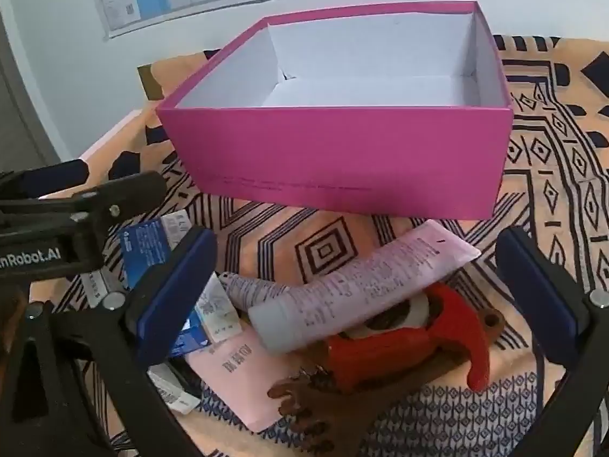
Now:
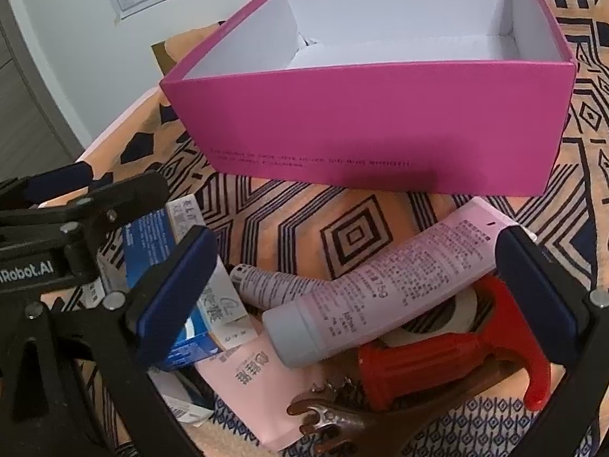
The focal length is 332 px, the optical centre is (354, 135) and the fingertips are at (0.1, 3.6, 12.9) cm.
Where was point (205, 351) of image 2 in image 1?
[197, 342]
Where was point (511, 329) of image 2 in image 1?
[458, 327]
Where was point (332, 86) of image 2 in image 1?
[309, 123]
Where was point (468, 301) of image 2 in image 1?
[420, 303]
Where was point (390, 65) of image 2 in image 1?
[361, 106]
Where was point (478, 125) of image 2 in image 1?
[431, 159]
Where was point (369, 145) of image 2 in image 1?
[339, 174]
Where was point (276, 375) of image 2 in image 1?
[257, 365]
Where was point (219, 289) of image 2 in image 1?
[210, 289]
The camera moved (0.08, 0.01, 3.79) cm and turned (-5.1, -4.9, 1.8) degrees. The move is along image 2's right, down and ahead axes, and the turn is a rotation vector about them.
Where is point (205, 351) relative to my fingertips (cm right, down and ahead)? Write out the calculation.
Match in image 1: (197, 342)
Lens distortion: large, but it has little effect on this depth
Without the rotation = (197, 342) rotated by (5.1, 4.9, -1.8) degrees = (243, 301)
Disparity in y = 301 - 351 = -50 px
Pixels from centre = 301 - 135 = 166 px
Depth = (focal length * move down - pixels from centre * move ahead) / disparity = (332 * 0.01 - 166 * 3.79) / (-50) = (3.32 - 629.14) / (-50) = -625.82 / (-50) = 12.5 cm
Right of the camera ~ -7.3 cm
Down from the camera ~ 10.6 cm
Offset = (right, down, depth) - fingertips = (-7.3, 10.6, 12.5) - (0.1, 3.6, 12.9) = (-7.4, 7.0, -0.4) cm
Between the fingers? no
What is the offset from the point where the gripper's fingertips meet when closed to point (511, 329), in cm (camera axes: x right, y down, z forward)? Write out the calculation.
Match in image 1: (458, 327)
Lens distortion: too large to triangulate
Depth by eye ~ 11.8 cm
Right of the camera ~ 7.0 cm
Down from the camera ~ 8.7 cm
Offset = (right, down, depth) - fingertips = (7.0, 8.7, 11.8) - (0.1, 3.6, 12.9) = (6.9, 5.1, -1.1) cm
Between the fingers? no
